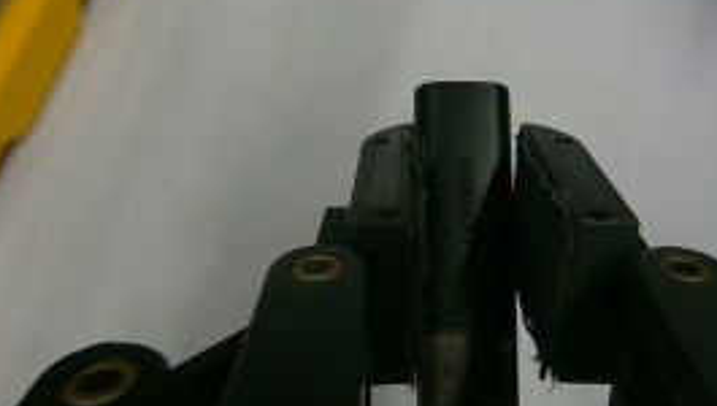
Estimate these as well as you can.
<question>Depth of the small black bar near (461, 239) from the viewer? Roughly is fine.</question>
<answer>Approx. 9 centimeters</answer>
<question>Estimate depth: point (252, 326). Roughly is fine.</question>
<answer>Approx. 6 centimeters</answer>
<question>Depth of point (469, 318) from the viewer? Roughly is fine.</question>
<answer>Approx. 9 centimeters</answer>
